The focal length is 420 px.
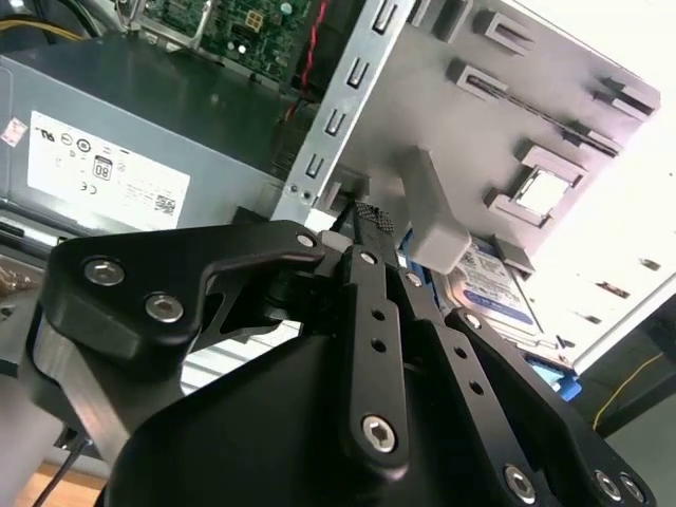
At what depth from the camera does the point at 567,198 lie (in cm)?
36.7

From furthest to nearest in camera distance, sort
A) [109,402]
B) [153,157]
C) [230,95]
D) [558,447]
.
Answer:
[230,95]
[153,157]
[558,447]
[109,402]

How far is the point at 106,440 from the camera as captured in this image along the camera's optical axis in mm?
65

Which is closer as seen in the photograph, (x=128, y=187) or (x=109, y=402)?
(x=109, y=402)

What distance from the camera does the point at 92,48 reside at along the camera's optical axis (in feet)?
0.767

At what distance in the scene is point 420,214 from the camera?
0.260 m

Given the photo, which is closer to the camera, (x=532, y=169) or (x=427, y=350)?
(x=427, y=350)

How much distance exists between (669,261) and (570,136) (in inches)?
7.58

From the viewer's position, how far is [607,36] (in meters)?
0.307

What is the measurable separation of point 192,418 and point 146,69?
244 mm

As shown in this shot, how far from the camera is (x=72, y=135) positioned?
201 millimetres

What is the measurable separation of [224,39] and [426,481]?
0.315 meters

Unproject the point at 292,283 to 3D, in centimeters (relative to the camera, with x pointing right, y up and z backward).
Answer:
(-1.1, -0.8, -10.6)

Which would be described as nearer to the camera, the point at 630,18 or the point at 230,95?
the point at 230,95

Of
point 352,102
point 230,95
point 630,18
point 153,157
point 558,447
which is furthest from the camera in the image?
point 630,18

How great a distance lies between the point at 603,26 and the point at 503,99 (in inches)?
3.27

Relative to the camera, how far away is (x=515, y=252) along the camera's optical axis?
0.380 meters

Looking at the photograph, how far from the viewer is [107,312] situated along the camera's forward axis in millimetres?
66

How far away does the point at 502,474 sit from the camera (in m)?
0.064

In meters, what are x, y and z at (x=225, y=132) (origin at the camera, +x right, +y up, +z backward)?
(-0.059, 0.064, -0.224)

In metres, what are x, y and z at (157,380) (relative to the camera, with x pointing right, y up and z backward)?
(-0.030, -0.022, -0.071)

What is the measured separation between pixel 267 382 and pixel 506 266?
0.330 metres

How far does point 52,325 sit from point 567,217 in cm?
41.4
